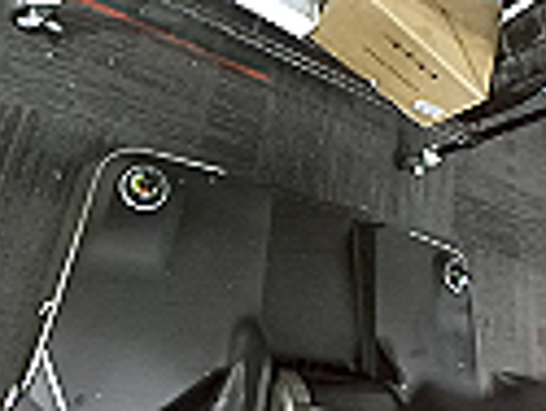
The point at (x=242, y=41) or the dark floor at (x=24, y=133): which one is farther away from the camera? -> the point at (x=242, y=41)
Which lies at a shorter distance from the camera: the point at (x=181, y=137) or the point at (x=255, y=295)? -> the point at (x=255, y=295)
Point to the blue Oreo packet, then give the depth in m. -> not in frame
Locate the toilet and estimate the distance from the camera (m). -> not in view
